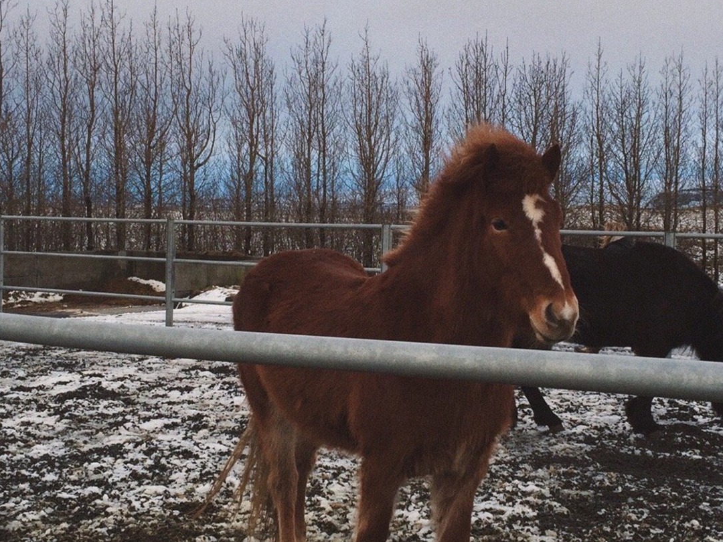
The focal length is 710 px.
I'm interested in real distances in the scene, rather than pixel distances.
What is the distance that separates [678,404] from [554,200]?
14.5ft

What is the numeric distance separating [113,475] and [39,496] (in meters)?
0.40

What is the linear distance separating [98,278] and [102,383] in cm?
1007

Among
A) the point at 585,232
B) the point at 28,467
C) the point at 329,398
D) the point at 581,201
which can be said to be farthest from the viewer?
the point at 581,201

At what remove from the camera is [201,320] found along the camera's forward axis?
31.1ft

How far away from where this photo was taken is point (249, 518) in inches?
126

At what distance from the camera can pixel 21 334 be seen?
3.45 ft

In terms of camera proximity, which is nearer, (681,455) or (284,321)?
(284,321)

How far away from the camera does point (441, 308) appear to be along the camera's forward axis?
241 centimetres

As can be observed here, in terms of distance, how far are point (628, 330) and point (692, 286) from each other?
618 mm

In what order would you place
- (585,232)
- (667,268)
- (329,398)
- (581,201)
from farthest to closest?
(581,201) → (585,232) → (667,268) → (329,398)

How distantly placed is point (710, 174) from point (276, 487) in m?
19.6

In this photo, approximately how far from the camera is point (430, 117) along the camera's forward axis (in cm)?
1802

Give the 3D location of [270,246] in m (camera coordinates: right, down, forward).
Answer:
(-2.35, -0.63, 18.16)

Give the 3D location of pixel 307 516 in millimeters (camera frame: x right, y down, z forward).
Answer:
(-264, 1202, 3483)

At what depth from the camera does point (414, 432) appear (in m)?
2.22

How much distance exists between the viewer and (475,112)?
17.4 meters

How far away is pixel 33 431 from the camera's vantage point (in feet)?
15.1

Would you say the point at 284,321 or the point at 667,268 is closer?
the point at 284,321

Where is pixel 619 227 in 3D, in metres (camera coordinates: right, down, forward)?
(6.62, -1.13, 18.40)

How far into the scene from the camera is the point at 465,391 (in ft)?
7.29

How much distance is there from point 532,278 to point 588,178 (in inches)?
688

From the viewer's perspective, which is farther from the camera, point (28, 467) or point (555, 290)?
point (28, 467)
